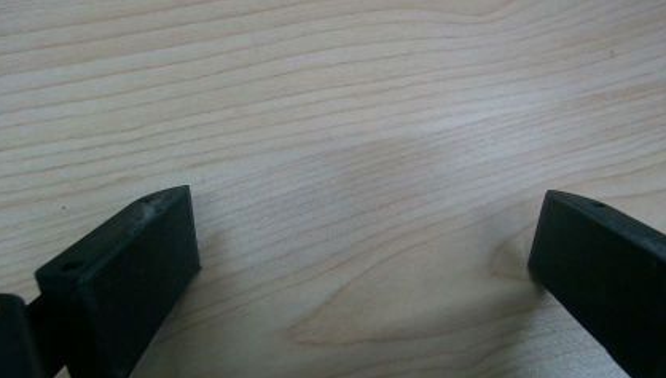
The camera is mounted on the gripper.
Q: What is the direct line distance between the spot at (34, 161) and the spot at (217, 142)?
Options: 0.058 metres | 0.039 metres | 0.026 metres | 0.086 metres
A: 0.058 metres
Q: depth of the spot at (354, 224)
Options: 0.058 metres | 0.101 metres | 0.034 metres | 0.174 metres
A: 0.101 metres
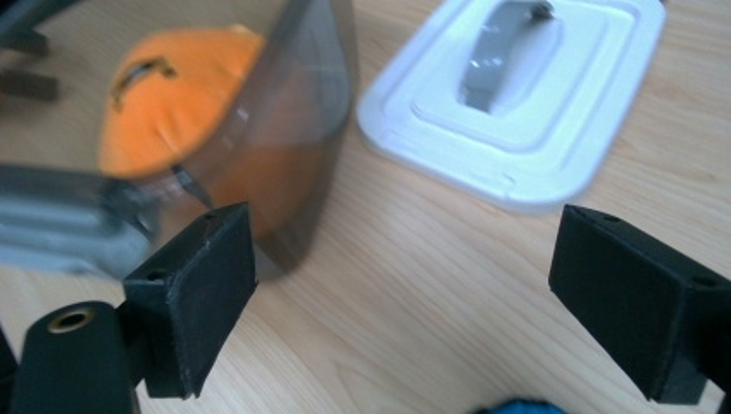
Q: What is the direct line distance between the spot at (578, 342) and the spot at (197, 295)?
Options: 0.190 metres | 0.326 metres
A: 0.190 metres
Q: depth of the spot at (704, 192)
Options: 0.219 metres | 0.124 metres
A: 0.219 metres
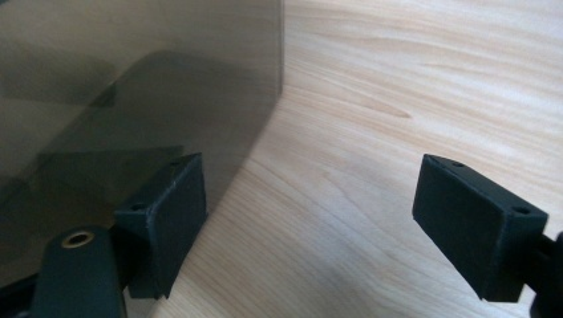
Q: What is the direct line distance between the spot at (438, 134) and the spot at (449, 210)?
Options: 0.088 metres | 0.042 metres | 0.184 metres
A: 0.088 metres
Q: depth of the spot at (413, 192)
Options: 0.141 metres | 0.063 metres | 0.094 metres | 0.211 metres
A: 0.141 metres
